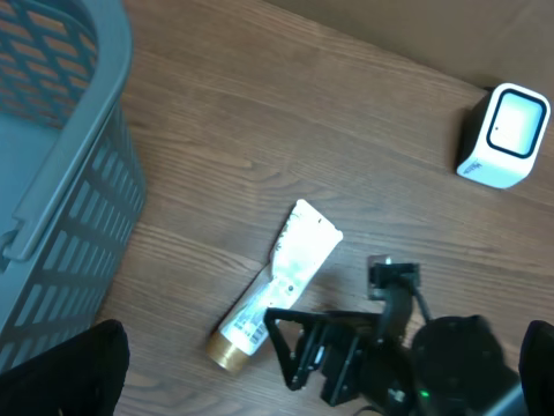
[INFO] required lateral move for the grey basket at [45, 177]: left
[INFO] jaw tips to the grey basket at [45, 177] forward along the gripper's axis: 111 mm
